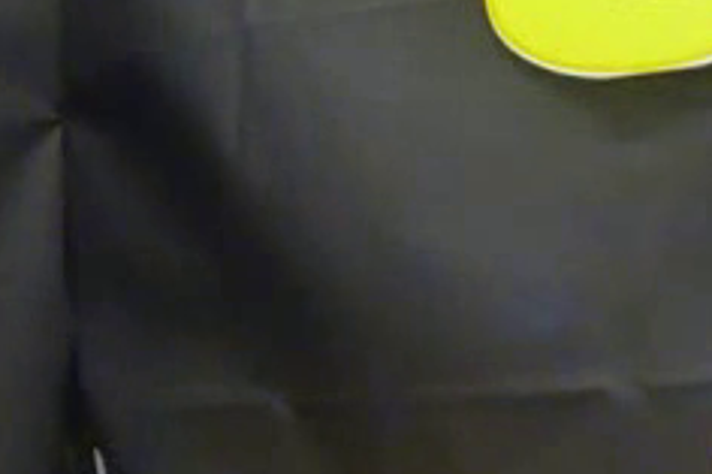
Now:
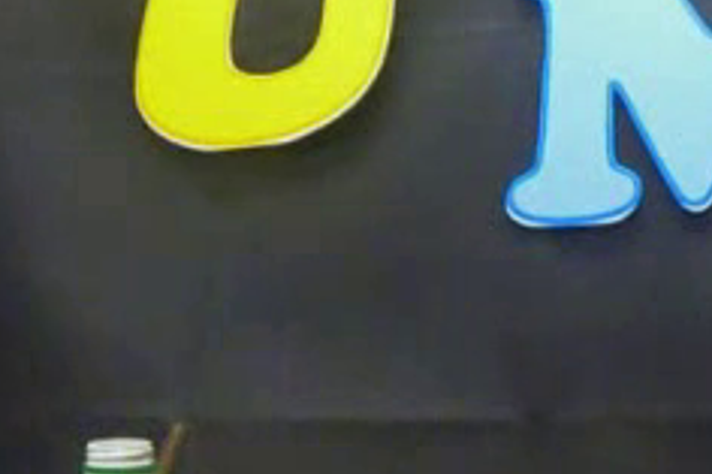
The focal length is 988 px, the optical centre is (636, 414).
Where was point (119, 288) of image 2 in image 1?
[515, 244]
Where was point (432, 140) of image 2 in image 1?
out of view
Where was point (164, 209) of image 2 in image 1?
[554, 150]
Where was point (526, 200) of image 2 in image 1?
out of view
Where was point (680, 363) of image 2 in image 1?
out of view
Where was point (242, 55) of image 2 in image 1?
out of view
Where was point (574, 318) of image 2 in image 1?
out of view
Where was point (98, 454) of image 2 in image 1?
out of view
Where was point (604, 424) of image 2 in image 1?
out of view
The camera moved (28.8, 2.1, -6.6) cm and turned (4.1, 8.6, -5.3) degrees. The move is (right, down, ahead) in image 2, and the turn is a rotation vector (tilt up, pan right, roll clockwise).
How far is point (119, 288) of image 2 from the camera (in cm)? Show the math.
Match in image 1: (515, 244)
Lens distortion: too large to triangulate
Estimated depth ≈ 84.5 cm
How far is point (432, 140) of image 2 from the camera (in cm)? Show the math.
Match in image 1: out of view, so can't triangulate
Estimated depth ≈ 80.8 cm
